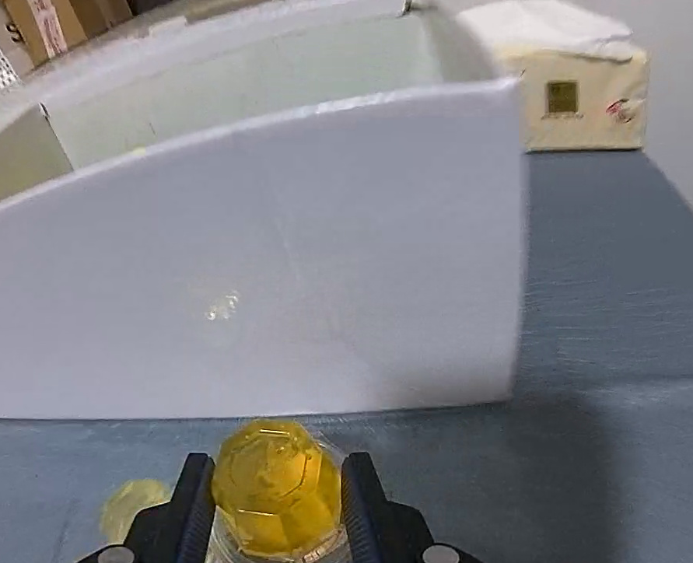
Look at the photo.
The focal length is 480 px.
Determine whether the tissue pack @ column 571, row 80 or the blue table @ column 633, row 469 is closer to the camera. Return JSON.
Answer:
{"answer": "blue table"}
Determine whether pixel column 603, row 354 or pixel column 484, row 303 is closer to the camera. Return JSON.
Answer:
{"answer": "pixel column 484, row 303"}
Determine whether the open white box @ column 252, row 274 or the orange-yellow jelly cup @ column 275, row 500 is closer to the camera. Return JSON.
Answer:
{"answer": "orange-yellow jelly cup"}
